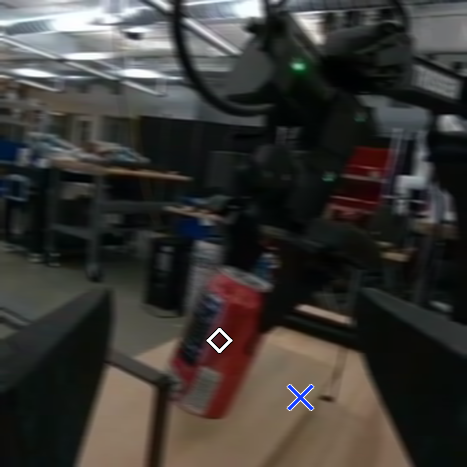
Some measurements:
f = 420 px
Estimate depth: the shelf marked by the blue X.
459mm
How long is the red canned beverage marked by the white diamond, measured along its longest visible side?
124mm
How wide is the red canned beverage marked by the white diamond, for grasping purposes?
63mm
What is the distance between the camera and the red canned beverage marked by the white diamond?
335mm
